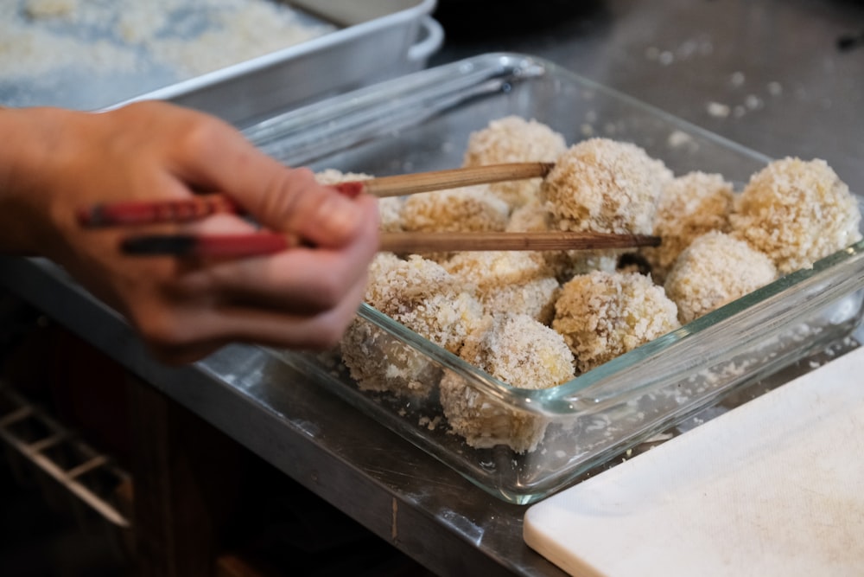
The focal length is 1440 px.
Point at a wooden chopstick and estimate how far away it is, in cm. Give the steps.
Location: (384, 245)
Edges: (121, 245), (657, 240)
Apparent size = √((657 − 121)² + (245 − 240)²) = 536 px
Real size ≈ 20.2 cm
Depth = focal length × real size ÷ apparent size = 1440 × 20.2 ÷ 536 = 54.3 cm
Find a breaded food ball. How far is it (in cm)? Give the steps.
Location: (415, 311)
Edges: (365, 389), (444, 270)
Apparent size = √((444 − 365)² + (389 − 270)²) = 143 px
Real size ≈ 6.2 cm
Depth = focal length × real size ÷ apparent size = 1440 × 6.2 ÷ 143 = 62.4 cm
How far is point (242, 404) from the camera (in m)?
0.665
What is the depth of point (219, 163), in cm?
46.9
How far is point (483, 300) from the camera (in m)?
0.660
